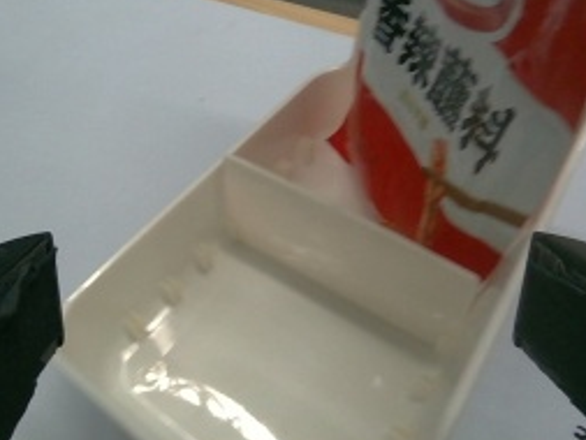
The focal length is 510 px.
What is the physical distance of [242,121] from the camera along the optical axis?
35.7cm

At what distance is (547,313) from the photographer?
0.09m

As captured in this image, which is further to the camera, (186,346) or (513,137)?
(186,346)

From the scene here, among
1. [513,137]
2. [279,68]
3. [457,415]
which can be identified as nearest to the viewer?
[513,137]

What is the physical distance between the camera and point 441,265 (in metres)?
0.21

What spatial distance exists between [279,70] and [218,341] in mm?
236

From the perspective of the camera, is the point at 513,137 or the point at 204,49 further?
the point at 204,49

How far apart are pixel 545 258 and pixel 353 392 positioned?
16.1 cm

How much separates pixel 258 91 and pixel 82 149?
0.14 m

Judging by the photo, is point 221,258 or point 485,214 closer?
point 485,214

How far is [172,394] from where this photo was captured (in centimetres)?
22.6

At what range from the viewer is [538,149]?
6.75 inches

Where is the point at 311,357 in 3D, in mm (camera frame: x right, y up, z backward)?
(8, -65, -239)

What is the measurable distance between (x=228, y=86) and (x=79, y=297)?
0.748ft

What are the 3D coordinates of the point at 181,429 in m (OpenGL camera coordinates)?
(-0.049, -0.093, -0.218)

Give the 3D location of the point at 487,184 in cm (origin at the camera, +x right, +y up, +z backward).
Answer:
(7.1, 1.3, -19.3)

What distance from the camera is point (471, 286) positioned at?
211 mm

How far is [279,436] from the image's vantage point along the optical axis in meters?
0.22

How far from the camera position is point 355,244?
9.00 inches

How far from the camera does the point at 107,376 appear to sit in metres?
0.23

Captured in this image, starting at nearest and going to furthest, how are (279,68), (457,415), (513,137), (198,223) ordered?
(513,137), (457,415), (198,223), (279,68)

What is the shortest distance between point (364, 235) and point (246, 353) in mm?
80

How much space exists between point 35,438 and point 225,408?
89 mm
